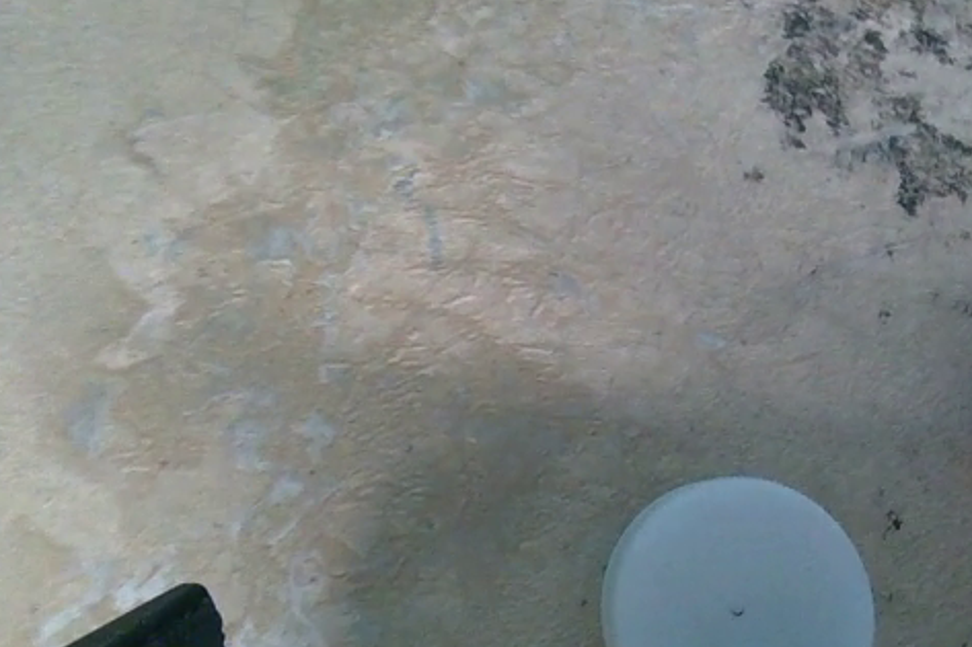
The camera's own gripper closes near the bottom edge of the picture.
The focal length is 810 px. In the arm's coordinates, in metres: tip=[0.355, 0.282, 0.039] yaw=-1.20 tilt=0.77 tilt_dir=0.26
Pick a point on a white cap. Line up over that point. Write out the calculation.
White cap: at (736, 592)
Spot straight below the gripper: (599, 619)
Offset right in the picture ≈ 0.020 m
Offset up in the picture ≈ 0.004 m
Picture right, in the arm's axes = (cos(yaw), sin(yaw)) = (cos(-1.20), sin(-1.20)) = (0.362, -0.932)
Picture up, in the arm's axes = (-sin(yaw), cos(yaw)) = (0.932, 0.362)
Move = offset right × picture right + offset up × picture up = 0.020 × (0.362, -0.932) + 0.004 × (0.932, 0.362) = (0.011, -0.017) m
Goal = tip + move = (0.355, 0.282) + (0.011, -0.017) = (0.366, 0.265) m
Distance to move = √(0.011² + (-0.017)²) = 0.02025 m
Lined up already (within 0.02 m)? 0.02025 ≥ 0.02, so no
